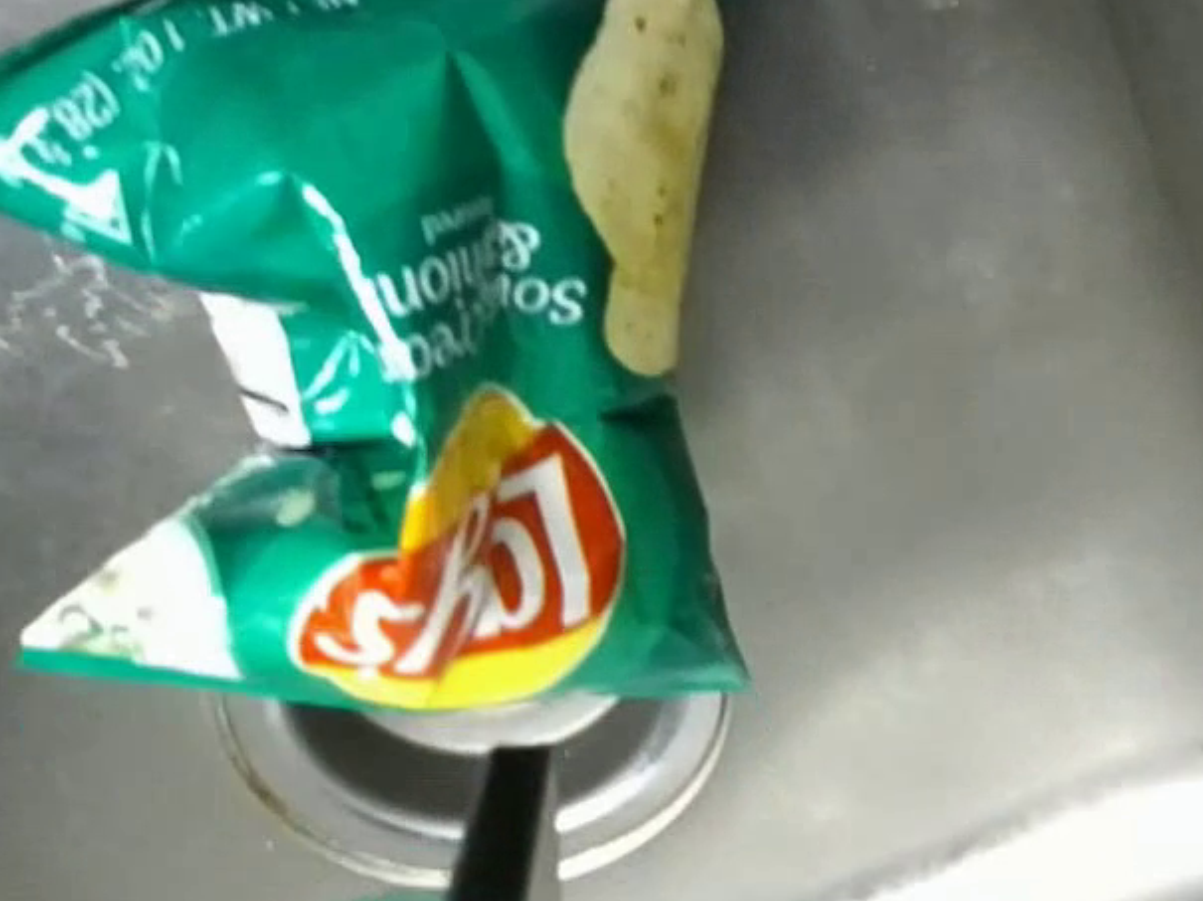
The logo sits 22 cm from the camera.
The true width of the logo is 5 cm.
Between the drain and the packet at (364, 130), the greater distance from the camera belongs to the drain.
